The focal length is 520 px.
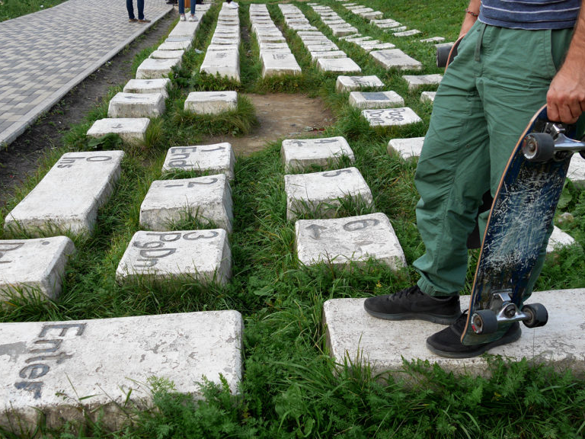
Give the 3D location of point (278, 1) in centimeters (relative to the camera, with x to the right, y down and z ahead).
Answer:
(-47, -721, 1718)

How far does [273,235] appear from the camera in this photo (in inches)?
125

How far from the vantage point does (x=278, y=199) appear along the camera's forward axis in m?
3.57

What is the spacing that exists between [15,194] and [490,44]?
11.3 ft

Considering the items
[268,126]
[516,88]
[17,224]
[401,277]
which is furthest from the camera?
[268,126]

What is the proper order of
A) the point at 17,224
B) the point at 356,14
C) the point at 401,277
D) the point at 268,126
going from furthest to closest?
the point at 356,14 → the point at 268,126 → the point at 17,224 → the point at 401,277

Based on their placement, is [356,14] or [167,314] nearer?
[167,314]

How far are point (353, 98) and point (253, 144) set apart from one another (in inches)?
46.7

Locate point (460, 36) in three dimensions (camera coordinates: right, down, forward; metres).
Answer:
(0.68, -0.75, 2.13)

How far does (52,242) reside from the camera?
9.47 feet

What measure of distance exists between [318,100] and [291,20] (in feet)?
22.1

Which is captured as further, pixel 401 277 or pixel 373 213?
pixel 373 213

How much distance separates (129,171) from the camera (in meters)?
4.14

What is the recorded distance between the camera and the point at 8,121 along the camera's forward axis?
204 inches

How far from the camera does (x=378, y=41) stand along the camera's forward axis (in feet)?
28.7

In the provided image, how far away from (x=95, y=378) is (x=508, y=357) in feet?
5.09

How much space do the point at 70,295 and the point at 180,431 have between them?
1.23 metres

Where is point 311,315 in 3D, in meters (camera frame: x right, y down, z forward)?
(0.09, 0.44, 2.41)

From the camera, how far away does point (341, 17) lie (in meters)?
12.7

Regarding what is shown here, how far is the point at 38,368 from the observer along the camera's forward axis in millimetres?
1997

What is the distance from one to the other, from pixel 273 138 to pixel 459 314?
332 centimetres

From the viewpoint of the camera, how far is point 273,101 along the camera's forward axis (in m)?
6.27
